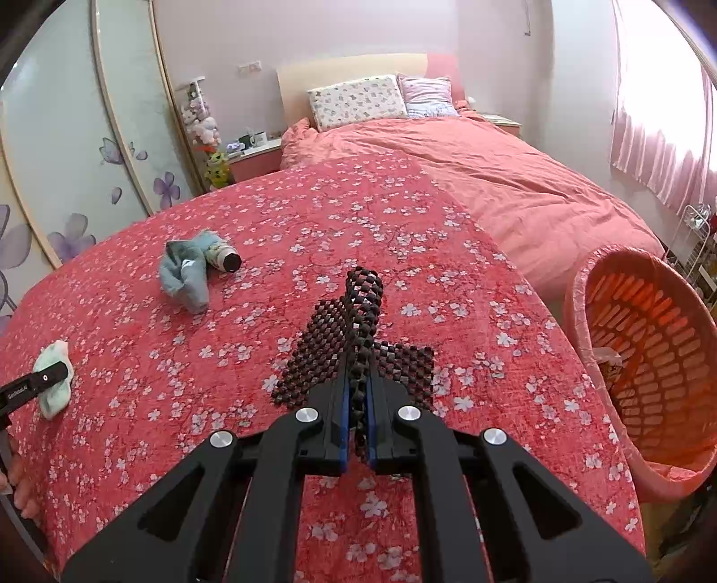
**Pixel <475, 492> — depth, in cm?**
5.4 centimetres

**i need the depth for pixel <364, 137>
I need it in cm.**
138.4 centimetres

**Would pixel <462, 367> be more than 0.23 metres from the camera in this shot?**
nope

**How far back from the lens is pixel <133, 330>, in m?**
0.191 metres

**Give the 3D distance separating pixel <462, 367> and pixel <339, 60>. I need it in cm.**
222.9 centimetres

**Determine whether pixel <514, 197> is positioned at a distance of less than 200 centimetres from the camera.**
yep

